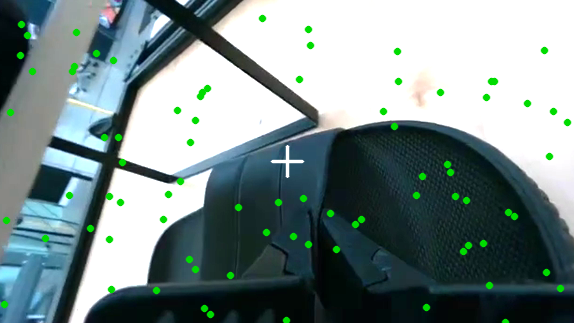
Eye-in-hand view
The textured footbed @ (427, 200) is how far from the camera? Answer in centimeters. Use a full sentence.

From where the picture was taken, the textured footbed @ (427, 200) is about 11.4cm away.

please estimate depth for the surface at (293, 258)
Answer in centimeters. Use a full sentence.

The z-distance from the camera to the surface at (293, 258) is 6.8cm.

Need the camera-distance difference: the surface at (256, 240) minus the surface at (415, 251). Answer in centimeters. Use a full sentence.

Along the optical axis, the surface at (256, 240) is offset behind the surface at (415, 251) by 2.5cm.

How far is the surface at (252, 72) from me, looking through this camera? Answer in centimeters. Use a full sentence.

From the lens, the surface at (252, 72) is about 17.3cm away.

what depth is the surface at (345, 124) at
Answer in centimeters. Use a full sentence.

The camera is separated from the surface at (345, 124) by 18.3cm.

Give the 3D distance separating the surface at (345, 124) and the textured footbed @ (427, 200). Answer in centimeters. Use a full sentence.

In the real scene, the surface at (345, 124) and the textured footbed @ (427, 200) are separated by 8.0cm, point to point.

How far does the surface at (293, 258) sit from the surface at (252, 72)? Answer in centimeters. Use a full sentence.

The 3D distance between the surface at (252, 72) and the surface at (293, 258) comes to 13.0cm.

